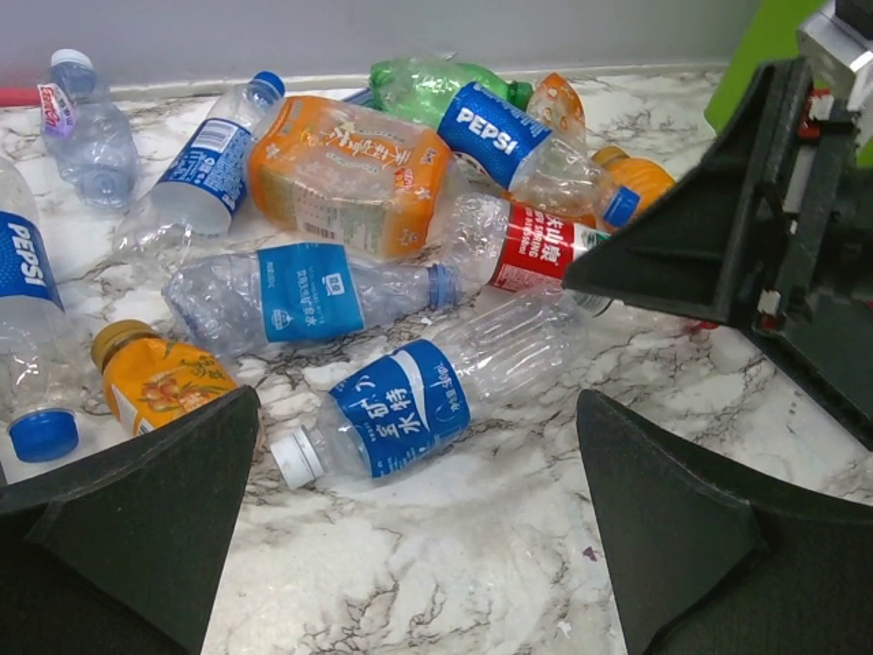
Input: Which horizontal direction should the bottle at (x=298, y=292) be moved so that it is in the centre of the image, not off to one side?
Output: right
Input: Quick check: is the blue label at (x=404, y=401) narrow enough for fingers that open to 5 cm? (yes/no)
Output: no
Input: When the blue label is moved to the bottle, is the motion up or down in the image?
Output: up
